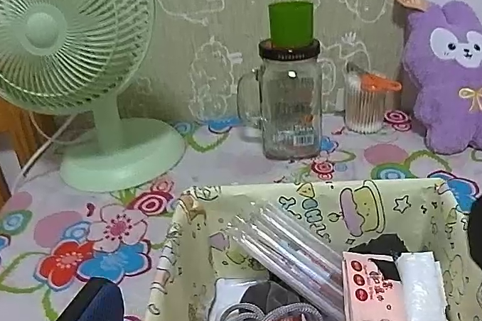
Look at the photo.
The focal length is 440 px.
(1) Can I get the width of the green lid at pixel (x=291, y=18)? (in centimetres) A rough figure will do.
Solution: 5 centimetres
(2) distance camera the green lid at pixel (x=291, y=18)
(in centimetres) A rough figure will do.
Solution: 47 centimetres
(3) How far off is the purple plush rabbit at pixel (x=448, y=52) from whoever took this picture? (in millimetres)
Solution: 539 millimetres
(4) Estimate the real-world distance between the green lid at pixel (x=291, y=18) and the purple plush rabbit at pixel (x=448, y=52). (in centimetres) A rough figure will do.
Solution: 22 centimetres
